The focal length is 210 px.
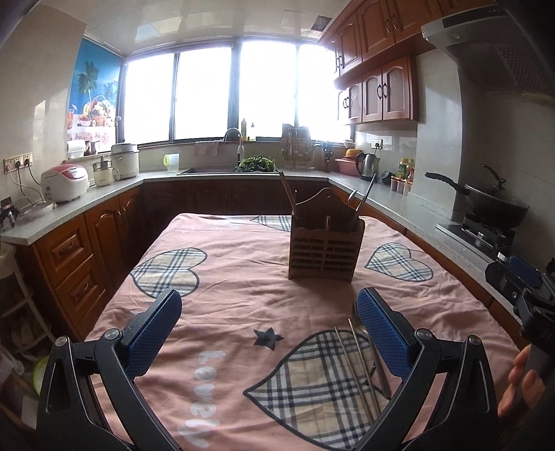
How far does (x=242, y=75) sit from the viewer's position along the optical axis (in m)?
1.865

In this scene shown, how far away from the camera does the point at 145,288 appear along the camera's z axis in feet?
1.216

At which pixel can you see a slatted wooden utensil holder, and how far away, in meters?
[326,248], 0.413 meters

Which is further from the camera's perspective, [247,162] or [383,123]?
[247,162]

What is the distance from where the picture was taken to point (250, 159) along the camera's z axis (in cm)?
177.1

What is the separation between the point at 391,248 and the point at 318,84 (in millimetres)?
2141

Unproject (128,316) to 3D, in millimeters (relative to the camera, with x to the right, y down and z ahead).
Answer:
(-241, 155, 292)

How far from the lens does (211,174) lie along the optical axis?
4.863 ft

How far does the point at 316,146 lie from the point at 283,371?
6.246ft

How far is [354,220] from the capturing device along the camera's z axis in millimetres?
427

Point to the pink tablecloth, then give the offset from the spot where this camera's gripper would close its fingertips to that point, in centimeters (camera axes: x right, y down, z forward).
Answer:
(243, 288), offset (-4.6, 8.5, 27.8)

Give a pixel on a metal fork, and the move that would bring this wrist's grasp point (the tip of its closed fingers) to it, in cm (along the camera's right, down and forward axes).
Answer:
(382, 380), offset (15.8, 17.4, 7.4)

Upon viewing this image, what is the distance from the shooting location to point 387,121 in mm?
1141

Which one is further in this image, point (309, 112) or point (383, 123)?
point (309, 112)

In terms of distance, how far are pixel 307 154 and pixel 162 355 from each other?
6.147 ft

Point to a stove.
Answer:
(473, 237)

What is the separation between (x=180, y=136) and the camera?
80.49 inches

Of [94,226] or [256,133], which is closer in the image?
[94,226]

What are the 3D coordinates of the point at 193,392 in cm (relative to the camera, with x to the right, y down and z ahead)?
(-9.0, 20.2, 19.4)

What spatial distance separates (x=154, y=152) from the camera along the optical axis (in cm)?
189.9

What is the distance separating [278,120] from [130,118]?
1.726 m

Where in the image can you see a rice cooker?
[64,182]

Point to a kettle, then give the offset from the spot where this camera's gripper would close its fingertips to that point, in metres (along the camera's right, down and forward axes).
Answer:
[368, 167], offset (0.813, -0.522, 1.410)
